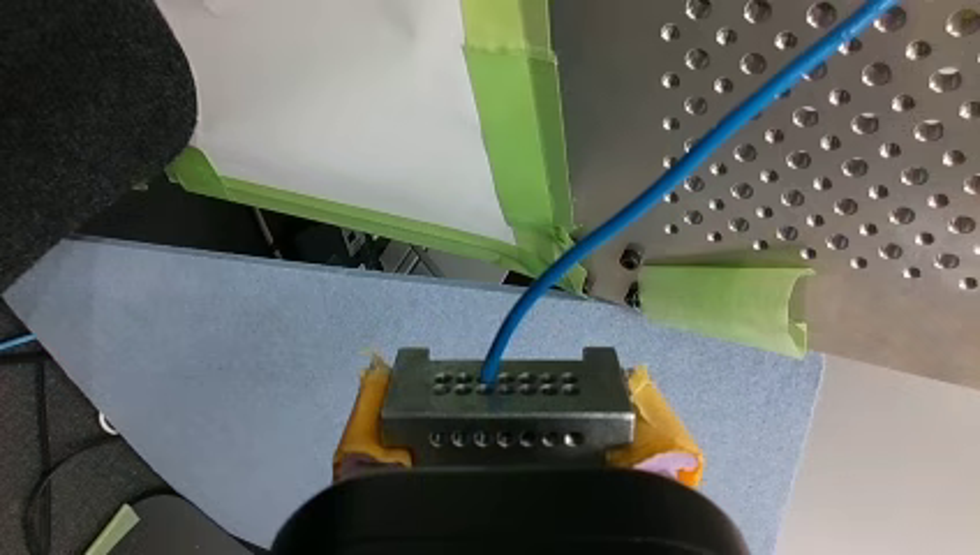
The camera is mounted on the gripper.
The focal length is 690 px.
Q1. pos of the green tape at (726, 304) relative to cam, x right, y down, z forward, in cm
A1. 11.3, 0.3, 33.8

